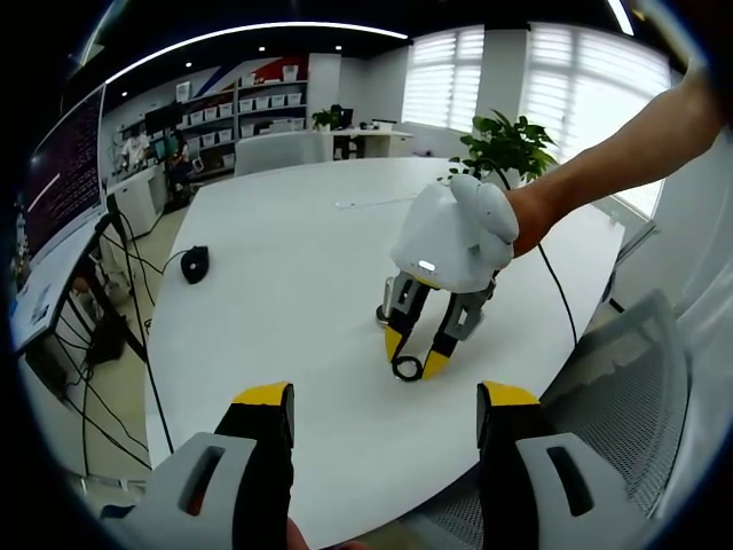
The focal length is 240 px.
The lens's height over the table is 24.4cm.
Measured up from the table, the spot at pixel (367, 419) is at 0.0cm.
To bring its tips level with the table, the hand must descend 12.6cm.
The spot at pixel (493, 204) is 20.5cm above the table.
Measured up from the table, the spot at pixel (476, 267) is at 16.3cm.
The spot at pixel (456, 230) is 18.2cm above the table.
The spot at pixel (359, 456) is 0.0cm above the table.
